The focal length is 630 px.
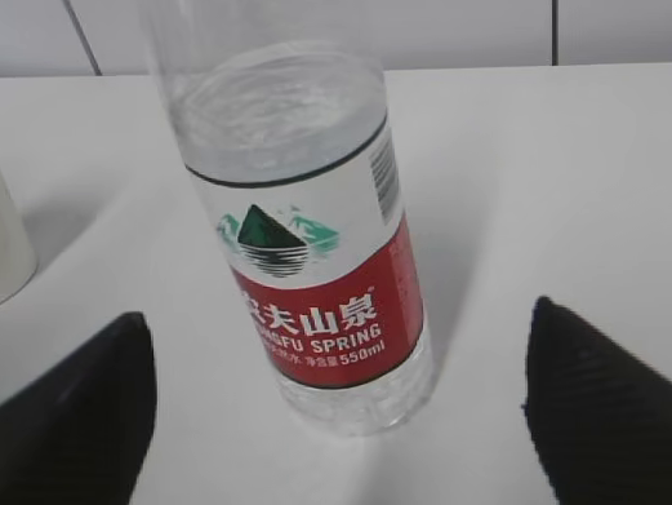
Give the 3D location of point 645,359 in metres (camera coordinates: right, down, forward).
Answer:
(0.124, 0.043, 0.256)

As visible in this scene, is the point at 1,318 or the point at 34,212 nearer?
the point at 1,318

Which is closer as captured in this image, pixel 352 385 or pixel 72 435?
pixel 72 435

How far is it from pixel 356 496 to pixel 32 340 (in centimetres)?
20.2

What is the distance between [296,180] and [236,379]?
15.0 cm

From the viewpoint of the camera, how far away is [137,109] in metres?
0.543

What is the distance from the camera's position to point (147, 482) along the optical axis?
0.263 meters

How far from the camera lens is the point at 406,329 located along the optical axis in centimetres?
22.1

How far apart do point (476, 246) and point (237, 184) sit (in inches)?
7.27

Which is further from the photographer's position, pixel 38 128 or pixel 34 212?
pixel 38 128

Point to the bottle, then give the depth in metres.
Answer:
(316, 301), 0.197 metres

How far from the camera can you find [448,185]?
0.370 meters

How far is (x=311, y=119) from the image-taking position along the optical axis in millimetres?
166

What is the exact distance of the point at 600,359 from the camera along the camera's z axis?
0.298ft

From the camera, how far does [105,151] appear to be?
495mm

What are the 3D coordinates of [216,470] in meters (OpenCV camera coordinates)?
(-0.048, 0.087, 0.261)

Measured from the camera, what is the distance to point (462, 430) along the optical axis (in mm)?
250

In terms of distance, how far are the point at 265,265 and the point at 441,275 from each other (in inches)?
5.77
